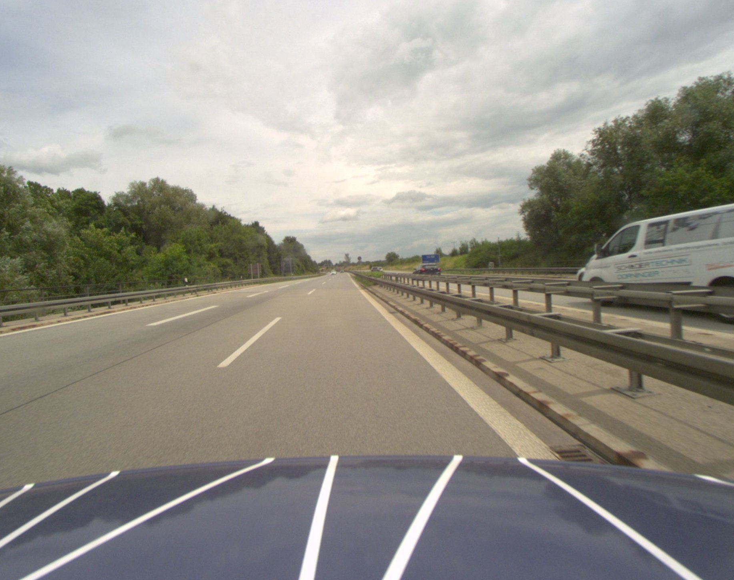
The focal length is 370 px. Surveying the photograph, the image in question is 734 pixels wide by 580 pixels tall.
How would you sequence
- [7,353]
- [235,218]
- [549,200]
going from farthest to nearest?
1. [235,218]
2. [549,200]
3. [7,353]

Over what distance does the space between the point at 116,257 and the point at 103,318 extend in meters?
23.1

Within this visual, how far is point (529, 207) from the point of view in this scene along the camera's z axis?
42.6 m

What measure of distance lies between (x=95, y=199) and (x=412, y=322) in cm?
5477

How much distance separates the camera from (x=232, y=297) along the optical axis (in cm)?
2296

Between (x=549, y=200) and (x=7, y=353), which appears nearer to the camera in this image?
(x=7, y=353)

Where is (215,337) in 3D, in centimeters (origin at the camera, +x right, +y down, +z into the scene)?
(-396, 121, 915)

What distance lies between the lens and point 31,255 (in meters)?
26.9

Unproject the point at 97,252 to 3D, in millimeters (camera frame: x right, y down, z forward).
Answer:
(-24843, -3412, 31164)

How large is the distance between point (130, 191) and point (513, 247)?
6095cm

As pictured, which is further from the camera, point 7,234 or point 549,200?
point 549,200

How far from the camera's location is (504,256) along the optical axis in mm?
52467

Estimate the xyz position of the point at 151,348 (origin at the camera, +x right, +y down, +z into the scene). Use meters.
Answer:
(-4.92, 1.32, 7.91)

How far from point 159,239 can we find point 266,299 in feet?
152

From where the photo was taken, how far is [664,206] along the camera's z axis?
26.7m

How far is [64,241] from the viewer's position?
2891cm

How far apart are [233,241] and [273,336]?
45.4 metres

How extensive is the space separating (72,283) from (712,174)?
1832 inches

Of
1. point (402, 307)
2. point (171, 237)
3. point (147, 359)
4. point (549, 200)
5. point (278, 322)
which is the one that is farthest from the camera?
point (171, 237)

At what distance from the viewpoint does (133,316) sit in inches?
548

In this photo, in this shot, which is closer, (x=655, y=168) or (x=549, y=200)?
(x=655, y=168)

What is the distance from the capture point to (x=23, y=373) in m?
5.96

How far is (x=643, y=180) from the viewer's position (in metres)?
30.0
